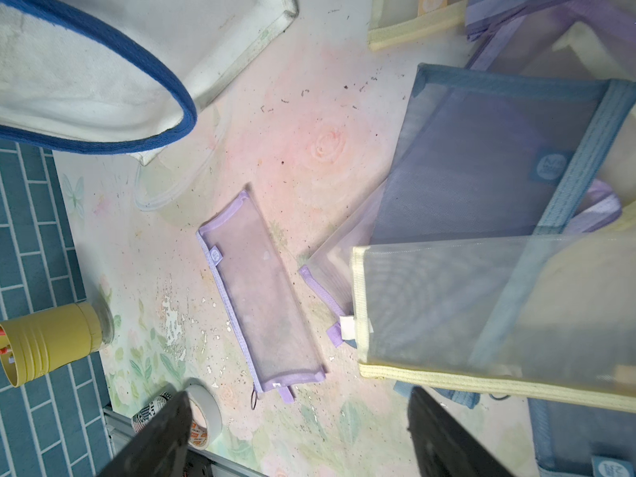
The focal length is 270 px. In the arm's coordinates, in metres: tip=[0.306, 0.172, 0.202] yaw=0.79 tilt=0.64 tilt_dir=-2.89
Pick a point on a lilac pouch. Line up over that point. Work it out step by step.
Lilac pouch: at (251, 277)
Spot straight below the gripper: (394, 287)
Offset right in the image ≈ -0.188 m
Offset up in the image ≈ -0.027 m (measured parallel to the ground, though from here the point appears above the landing spot)
Image right, in the arm's axes = (cos(yaw), sin(yaw)) = (cos(0.79), sin(0.79)) = (0.704, 0.710)
Image up, in the arm's axes = (-sin(yaw), cos(yaw)) = (-0.710, 0.704)
Move = offset right · image right + offset up · image up = -0.188 · (0.704, 0.710) + (-0.027) · (-0.710, 0.704) = (-0.113, -0.152) m
Target = tip + move = (0.306, 0.172) + (-0.113, -0.152) = (0.193, 0.020) m
Distance to move = √((-0.113)² + (-0.152)²) = 0.189 m
Already lined up (within 0.02 m)? 0.189 ≥ 0.02, so no
